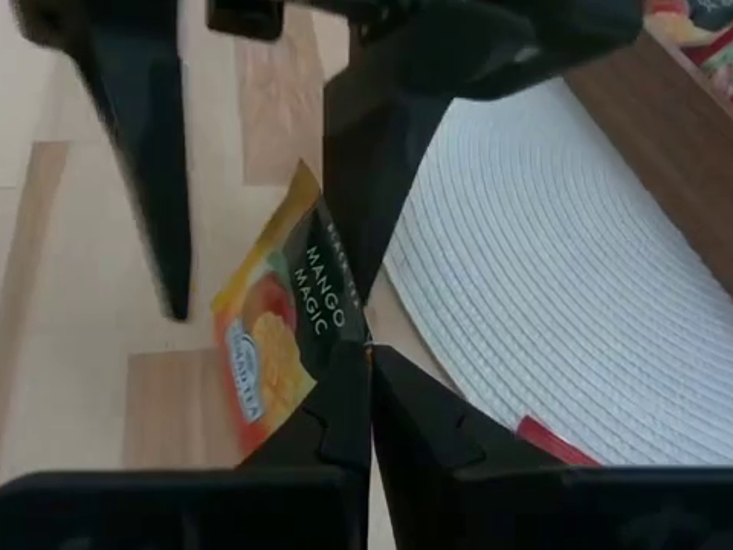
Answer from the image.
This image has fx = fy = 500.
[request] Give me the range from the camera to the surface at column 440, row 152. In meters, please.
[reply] 0.240
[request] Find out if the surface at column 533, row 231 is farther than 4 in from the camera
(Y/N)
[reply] Y.
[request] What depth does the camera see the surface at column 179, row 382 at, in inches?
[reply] 6.0
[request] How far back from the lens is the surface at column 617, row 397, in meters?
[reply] 0.185
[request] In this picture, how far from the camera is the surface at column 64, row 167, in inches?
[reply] 7.5
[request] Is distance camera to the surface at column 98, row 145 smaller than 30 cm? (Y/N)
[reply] Y.
